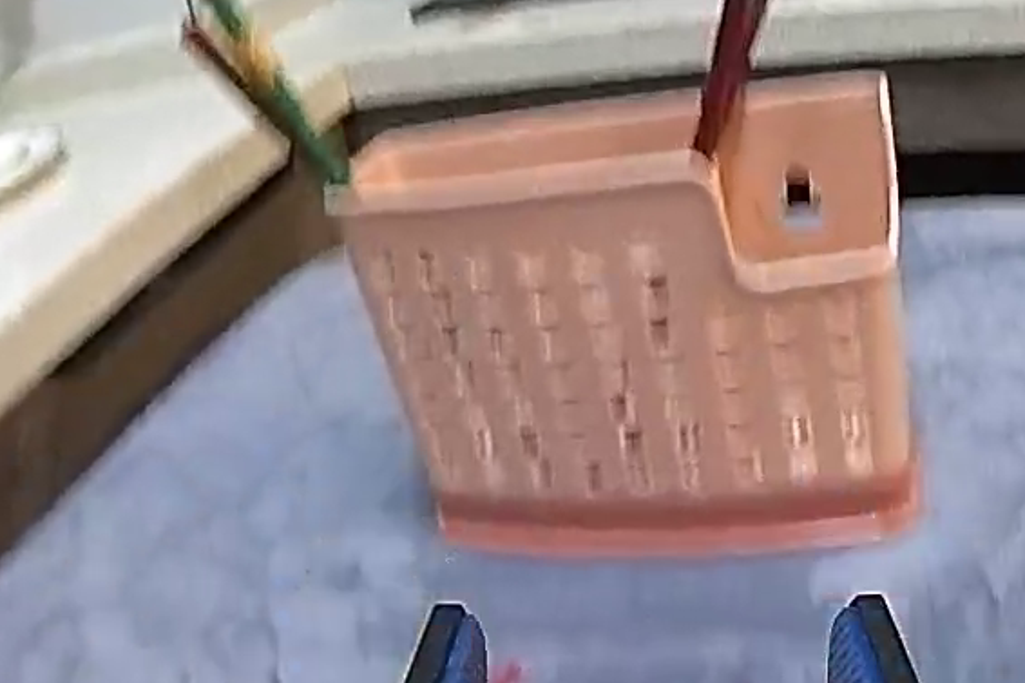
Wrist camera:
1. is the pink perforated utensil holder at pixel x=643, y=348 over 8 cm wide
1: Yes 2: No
1
